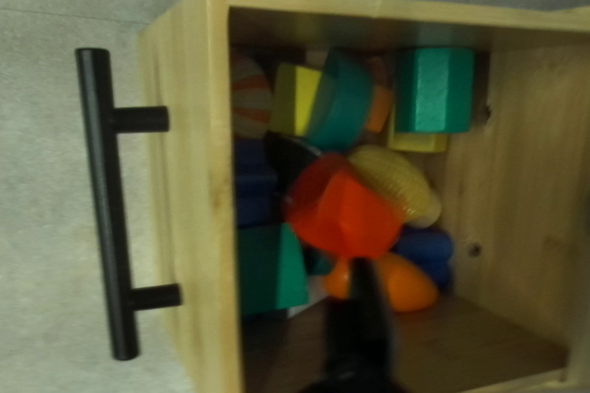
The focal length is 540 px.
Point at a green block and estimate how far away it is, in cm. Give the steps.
Pixel: (436, 70)
Edge pixels: (395, 89), (471, 91)
Apparent size = sqrt((471 - 395)^2 + (91 - 89)^2) = 76 px
Real size ≈ 3.8 cm
Distance = focal length * real size / apparent size = 540 * 3.8 / 76 = 27.0 cm
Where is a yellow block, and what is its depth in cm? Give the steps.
Pixel: (296, 77)
Edge pixels: (286, 133), (300, 66)
Apparent size = sqrt((300 - 286)^2 + (133 - 66)^2) = 68 px
Real size ≈ 3.5 cm
Distance = focal length * real size / apparent size = 540 * 3.5 / 68 = 27.8 cm
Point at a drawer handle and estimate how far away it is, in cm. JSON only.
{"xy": [109, 121], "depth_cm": 20.7}
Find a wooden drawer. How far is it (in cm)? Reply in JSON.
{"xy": [544, 179], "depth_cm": 26.6}
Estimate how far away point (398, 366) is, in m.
0.248
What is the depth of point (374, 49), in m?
0.277
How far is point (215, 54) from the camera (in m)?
0.151
